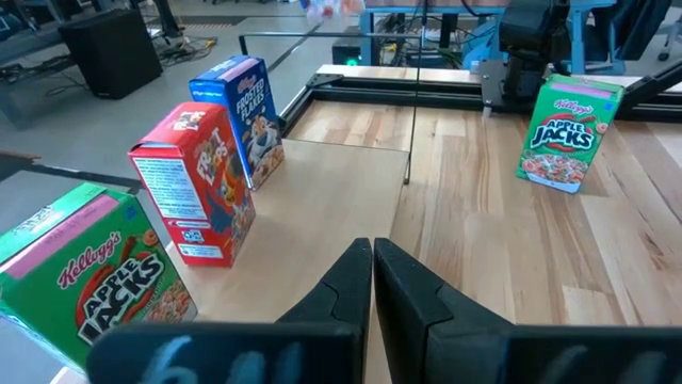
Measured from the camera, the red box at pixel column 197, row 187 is 24.5 centimetres away.
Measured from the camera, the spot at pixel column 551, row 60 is 49.9 centimetres away.
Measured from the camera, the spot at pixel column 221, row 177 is 27.5 centimetres away.
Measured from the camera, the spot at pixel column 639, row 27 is 152.0 centimetres away.
